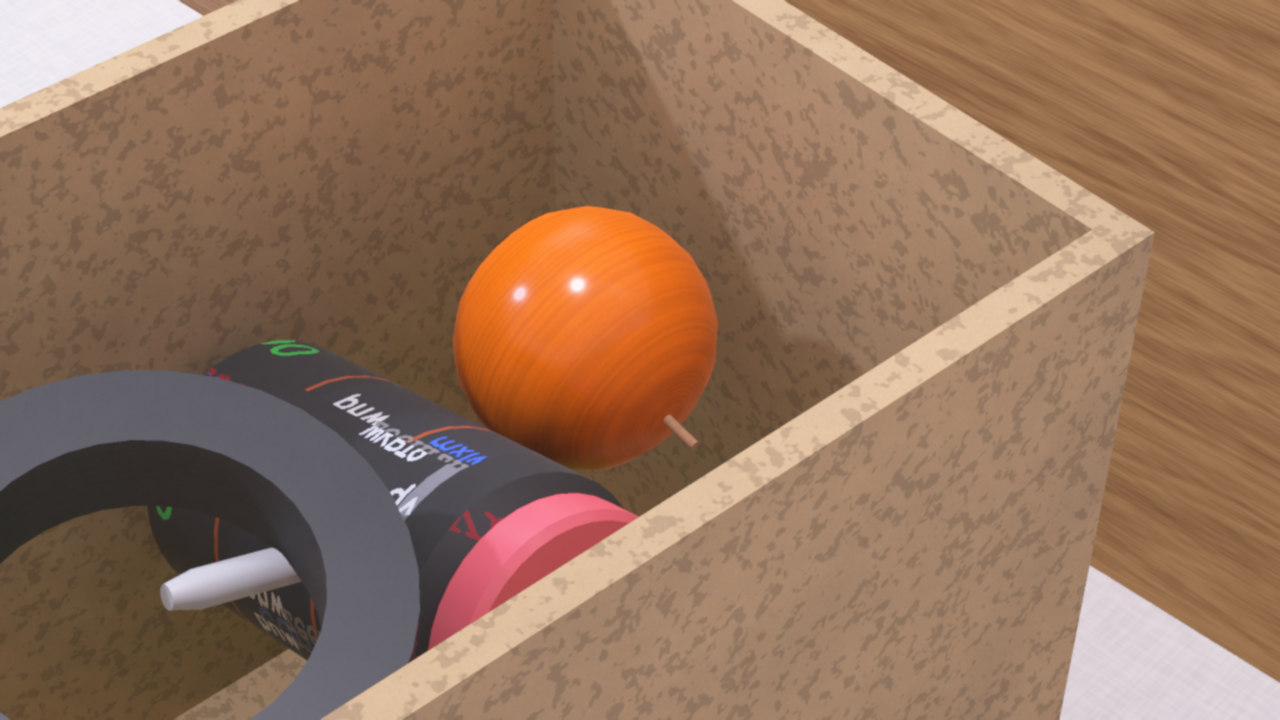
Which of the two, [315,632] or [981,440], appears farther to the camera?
[315,632]

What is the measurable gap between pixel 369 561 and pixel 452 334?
19.7cm

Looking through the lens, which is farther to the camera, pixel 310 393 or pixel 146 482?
pixel 310 393

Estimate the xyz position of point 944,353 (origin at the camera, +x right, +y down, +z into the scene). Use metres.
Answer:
(0.062, -0.001, 0.510)

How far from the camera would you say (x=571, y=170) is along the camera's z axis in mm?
694

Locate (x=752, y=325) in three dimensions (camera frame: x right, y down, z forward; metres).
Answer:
(0.030, -0.009, 0.659)

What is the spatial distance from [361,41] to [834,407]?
0.186m

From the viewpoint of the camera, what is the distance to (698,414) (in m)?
0.701

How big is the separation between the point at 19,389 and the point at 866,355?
208 mm

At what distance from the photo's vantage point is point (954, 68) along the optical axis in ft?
3.672

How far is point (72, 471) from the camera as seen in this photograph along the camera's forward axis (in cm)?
53.1

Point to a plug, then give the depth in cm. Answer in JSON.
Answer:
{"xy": [228, 580], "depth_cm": 53.5}

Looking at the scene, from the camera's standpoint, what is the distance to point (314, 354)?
63.5cm

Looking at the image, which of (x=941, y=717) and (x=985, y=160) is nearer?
(x=985, y=160)

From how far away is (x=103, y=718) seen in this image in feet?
2.271

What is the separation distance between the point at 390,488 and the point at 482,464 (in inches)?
0.85

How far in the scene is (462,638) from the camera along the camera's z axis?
452 mm

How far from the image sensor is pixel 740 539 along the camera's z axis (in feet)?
1.595
